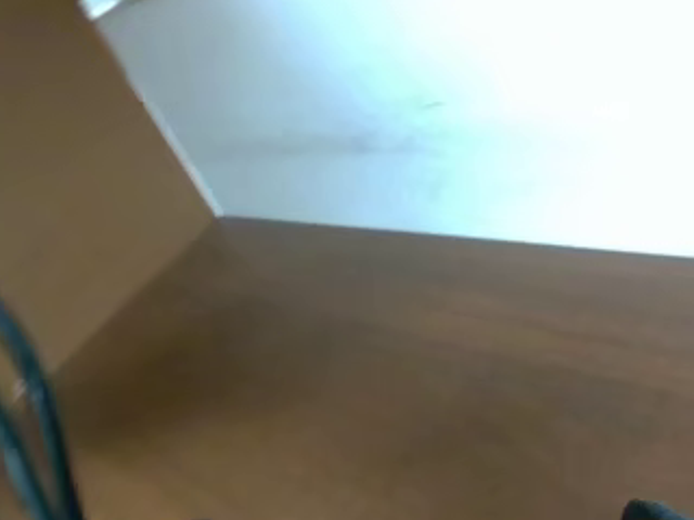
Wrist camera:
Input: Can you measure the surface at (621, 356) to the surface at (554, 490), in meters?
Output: 0.135
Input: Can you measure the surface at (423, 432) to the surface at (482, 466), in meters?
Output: 0.067
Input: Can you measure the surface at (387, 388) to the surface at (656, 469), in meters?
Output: 0.246
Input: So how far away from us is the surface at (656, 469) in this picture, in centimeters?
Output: 49.9
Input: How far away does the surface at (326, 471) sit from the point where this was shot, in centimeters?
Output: 61.9
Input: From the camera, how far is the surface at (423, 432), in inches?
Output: 24.0
